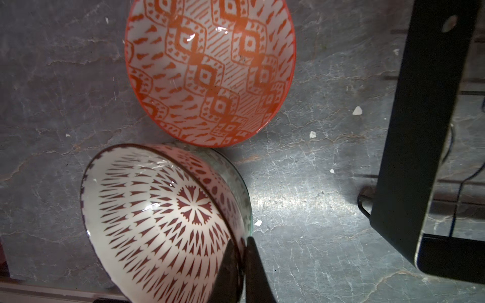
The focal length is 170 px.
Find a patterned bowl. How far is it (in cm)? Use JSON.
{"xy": [209, 53], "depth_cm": 15.8}
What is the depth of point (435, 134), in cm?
10.9
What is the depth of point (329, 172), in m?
0.188
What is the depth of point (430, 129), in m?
0.113
